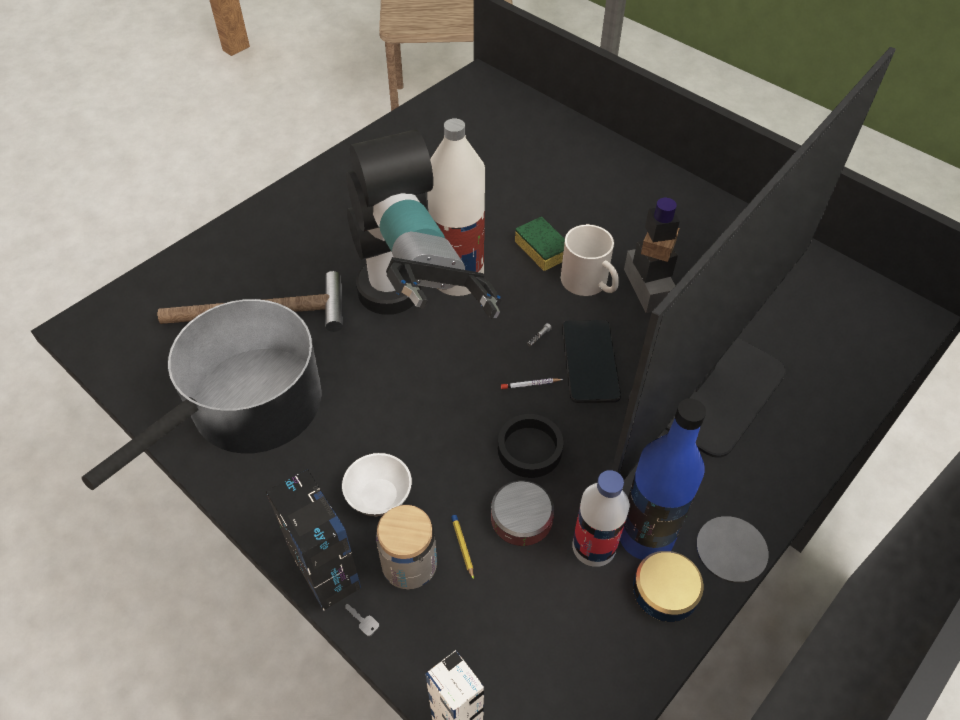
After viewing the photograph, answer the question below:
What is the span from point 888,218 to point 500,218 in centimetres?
64.8

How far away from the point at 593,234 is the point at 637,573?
22.89 inches

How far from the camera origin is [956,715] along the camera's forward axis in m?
1.845

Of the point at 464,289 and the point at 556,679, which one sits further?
the point at 464,289

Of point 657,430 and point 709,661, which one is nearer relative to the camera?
point 657,430

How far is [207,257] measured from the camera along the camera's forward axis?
1.455 metres

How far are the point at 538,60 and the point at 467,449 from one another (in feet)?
2.940

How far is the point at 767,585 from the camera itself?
2027 millimetres

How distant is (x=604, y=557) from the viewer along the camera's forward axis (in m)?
1.089

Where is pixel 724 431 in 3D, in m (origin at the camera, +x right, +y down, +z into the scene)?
(0.359, 0.105, 1.228)

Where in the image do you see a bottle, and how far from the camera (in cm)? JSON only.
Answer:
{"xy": [665, 484], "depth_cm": 96.4}

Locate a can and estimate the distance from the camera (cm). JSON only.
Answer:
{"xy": [667, 586], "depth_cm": 105.6}

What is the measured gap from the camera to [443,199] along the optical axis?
1.240m

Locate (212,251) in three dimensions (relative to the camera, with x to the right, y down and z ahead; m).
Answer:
(-0.468, -0.190, 1.464)

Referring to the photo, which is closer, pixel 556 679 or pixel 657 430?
pixel 556 679

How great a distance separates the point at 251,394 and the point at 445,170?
1.464ft

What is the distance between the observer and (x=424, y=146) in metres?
1.056

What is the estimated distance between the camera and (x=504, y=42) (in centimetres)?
174.2

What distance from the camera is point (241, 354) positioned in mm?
1319
